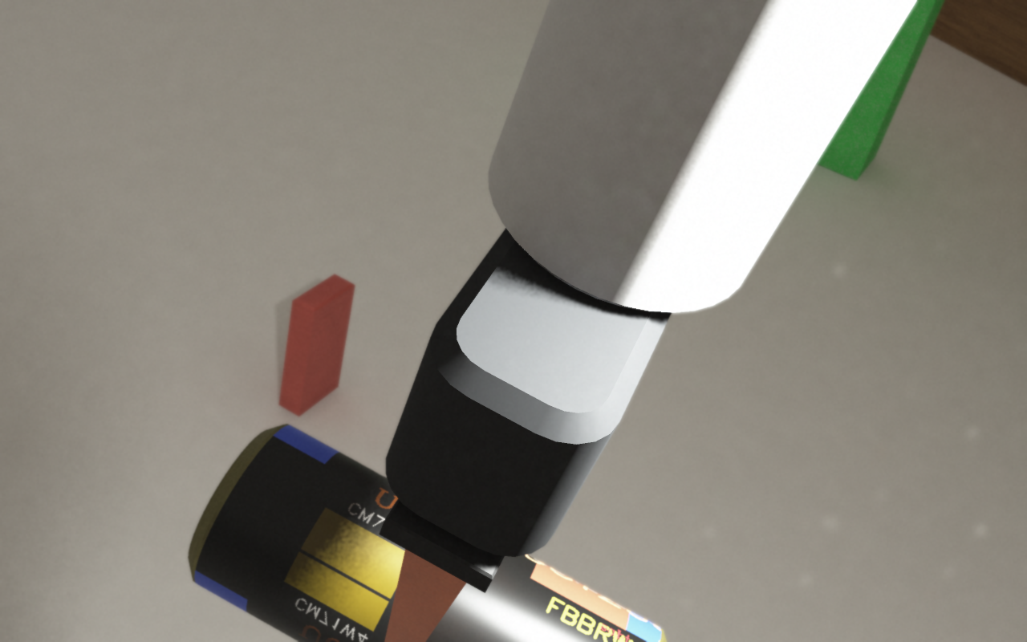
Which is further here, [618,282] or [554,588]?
[554,588]

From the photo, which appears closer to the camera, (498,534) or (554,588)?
(498,534)

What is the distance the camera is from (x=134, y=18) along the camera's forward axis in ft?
9.260

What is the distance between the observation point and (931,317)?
97.14 inches

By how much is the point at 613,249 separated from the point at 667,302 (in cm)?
1.7

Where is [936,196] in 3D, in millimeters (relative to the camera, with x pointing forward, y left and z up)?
(3000, -1102, 325)

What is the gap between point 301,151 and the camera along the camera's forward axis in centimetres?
246.0

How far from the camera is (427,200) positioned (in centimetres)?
240.7

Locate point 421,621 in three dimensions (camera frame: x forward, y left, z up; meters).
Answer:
(0.268, 0.021, -0.070)

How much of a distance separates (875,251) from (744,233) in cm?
259.2

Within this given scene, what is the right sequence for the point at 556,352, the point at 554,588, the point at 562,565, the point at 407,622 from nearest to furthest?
1. the point at 556,352
2. the point at 407,622
3. the point at 554,588
4. the point at 562,565

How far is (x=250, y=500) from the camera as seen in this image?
31.6 cm

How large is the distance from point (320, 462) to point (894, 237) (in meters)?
2.614

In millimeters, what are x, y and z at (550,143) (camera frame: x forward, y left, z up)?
(198, -6, 31)

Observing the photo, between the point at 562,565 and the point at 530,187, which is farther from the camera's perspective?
the point at 562,565

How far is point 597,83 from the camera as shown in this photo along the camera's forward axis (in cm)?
18.6

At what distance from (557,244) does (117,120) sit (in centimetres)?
237.7

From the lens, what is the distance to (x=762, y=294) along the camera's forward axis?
7.838 feet

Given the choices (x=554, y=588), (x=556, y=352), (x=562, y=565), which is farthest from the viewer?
(x=562, y=565)

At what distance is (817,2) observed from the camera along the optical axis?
16.6 centimetres

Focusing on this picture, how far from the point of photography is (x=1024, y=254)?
2.826 m

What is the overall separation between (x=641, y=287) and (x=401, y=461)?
5.4 cm

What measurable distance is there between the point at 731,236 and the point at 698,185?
15 mm
